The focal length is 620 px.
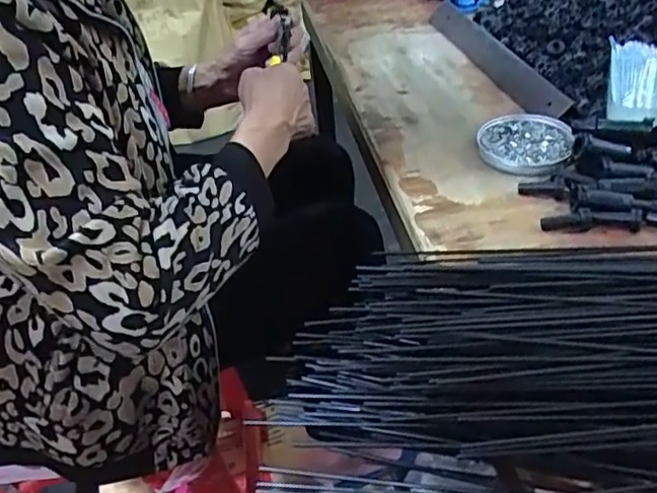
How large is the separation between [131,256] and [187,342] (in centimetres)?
20.1

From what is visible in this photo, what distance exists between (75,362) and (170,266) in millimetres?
177

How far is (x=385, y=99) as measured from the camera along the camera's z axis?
69.0 centimetres

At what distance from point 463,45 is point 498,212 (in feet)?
1.03

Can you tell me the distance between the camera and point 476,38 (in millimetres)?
748

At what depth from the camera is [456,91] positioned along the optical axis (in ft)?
2.26

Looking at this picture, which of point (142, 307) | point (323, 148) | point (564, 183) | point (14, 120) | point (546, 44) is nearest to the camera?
point (14, 120)

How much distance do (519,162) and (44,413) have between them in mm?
507

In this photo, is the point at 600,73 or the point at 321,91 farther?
the point at 321,91

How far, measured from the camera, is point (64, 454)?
2.069 ft

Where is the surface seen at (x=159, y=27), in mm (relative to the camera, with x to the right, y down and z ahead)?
(-528, -684, 1930)

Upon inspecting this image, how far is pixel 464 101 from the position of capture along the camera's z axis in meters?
0.67

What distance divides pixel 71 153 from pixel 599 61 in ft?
1.77

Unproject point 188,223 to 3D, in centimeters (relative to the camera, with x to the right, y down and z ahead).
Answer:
(-11.1, -1.8, 48.7)

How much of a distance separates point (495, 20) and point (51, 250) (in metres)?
0.60

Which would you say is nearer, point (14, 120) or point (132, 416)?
point (14, 120)

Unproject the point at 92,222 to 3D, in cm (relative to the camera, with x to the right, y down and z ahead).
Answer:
(-17.0, -1.7, 44.4)

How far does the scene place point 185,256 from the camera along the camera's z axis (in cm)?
48.1

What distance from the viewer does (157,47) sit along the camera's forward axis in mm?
2032

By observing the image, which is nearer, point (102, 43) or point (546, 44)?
point (102, 43)

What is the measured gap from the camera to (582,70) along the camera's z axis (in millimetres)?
654

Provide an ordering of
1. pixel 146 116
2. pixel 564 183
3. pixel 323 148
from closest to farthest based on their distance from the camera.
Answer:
pixel 564 183 < pixel 146 116 < pixel 323 148

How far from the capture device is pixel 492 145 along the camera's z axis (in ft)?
1.94
